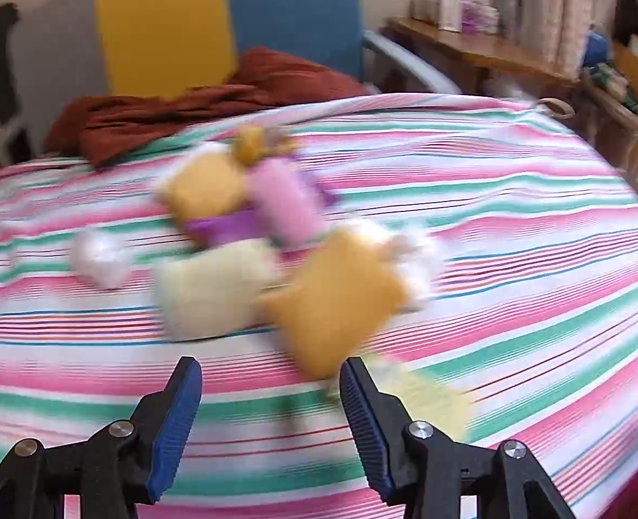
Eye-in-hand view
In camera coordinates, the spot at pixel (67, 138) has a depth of 36.0 centimetres.
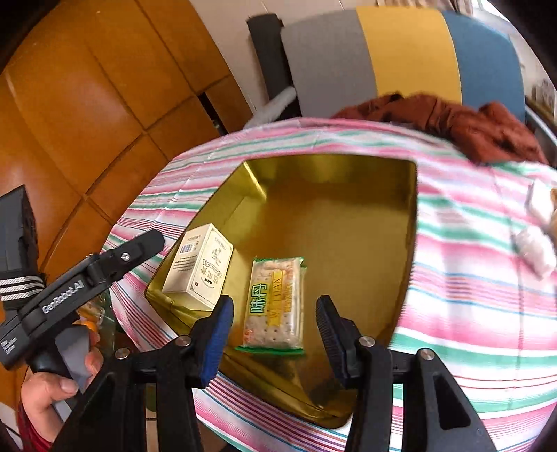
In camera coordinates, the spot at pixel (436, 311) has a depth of 15.0 centimetres.
